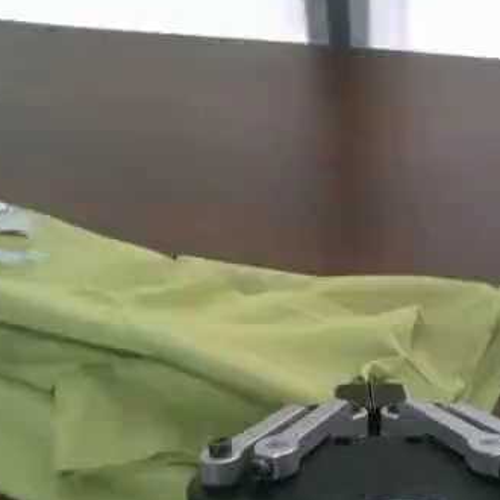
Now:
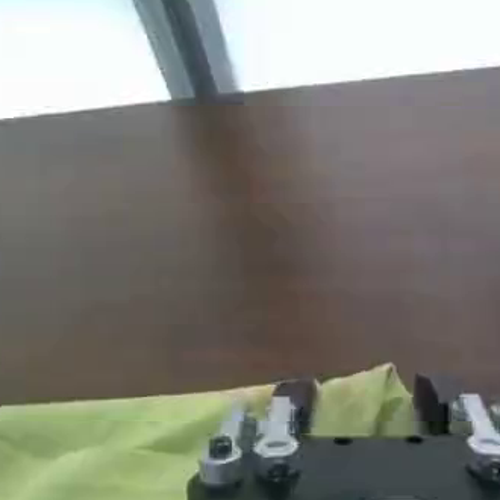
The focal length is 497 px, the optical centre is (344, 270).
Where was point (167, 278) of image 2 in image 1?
[325, 202]
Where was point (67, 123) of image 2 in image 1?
[226, 53]
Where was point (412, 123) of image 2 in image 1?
out of view
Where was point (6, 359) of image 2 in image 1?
[201, 240]
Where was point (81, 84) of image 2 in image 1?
[230, 16]
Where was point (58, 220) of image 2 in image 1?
[229, 139]
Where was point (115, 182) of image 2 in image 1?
[275, 115]
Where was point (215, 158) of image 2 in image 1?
[362, 109]
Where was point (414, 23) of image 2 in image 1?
out of view
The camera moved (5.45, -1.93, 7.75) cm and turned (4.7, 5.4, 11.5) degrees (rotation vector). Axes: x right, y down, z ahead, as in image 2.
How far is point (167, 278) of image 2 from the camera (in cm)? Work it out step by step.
Match in image 1: (325, 202)
Lens distortion: small
Corrected for the turn = (325, 202) rotated by (-4.7, -5.4, -11.5) degrees = (269, 252)
Parallax in x = 269 - 167 = 102 px
Pixels from centre = 269 - 344 = -75 px
Depth = (focal length * move right - pixels from centre * move ahead) / parallax = (497 * 5.45 - (-75) * 7.75) / 102 = (2708.65 - (-581.25)) / 102 = 3289.9 / 102 = 32.3 cm
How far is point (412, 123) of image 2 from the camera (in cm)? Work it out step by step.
Match in image 1: out of view, so can't triangulate
Depth by eye ~ 42.2 cm
